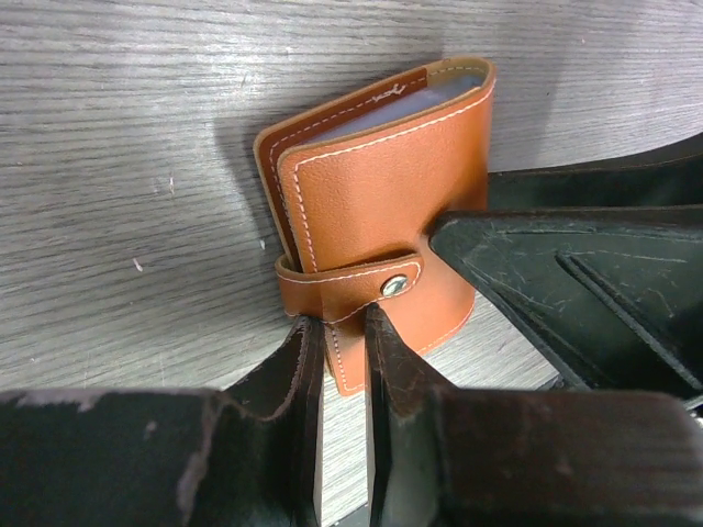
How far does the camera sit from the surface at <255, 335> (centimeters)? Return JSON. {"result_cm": 14.2}
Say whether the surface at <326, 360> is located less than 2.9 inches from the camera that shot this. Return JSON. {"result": false}
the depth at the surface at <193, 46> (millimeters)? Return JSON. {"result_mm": 96}
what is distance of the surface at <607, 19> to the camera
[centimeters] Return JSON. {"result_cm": 17.9}
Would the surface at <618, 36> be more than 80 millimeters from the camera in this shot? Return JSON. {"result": true}
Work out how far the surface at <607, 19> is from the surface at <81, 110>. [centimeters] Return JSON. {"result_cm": 20.0}
